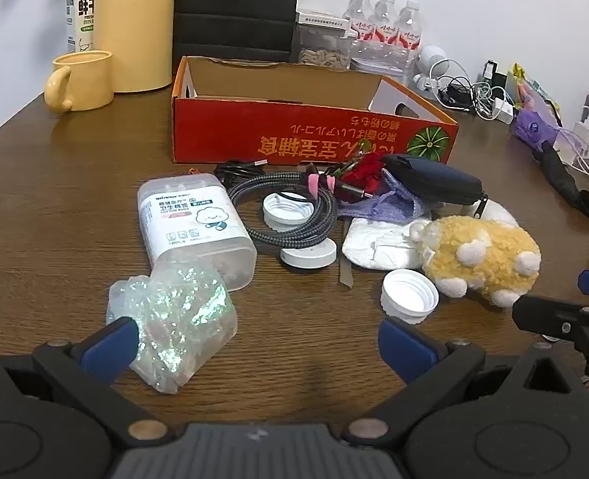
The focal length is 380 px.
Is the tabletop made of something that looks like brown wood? Yes, the tabletop has a brown wood-grain look.
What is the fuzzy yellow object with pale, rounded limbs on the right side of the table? It is a plush toy.
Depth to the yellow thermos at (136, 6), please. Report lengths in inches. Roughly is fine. 18 inches
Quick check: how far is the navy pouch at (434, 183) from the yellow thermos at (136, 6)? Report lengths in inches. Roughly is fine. 20 inches
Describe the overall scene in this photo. A dark wooden table is cluttered with small items, including a shiny plastic bag, a plastic container, a coiled dark cord and a soft toy. Behind them are an open red box, a yellow mug and some bottles. Dark gripper fingers with blue pads show along the bottom edge.
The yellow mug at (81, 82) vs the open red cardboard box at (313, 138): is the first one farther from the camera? yes
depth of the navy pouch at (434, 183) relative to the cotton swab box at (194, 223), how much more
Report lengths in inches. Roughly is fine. 2 inches
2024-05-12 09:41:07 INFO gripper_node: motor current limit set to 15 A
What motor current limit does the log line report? The log line reports a motor current limit of 15 A.
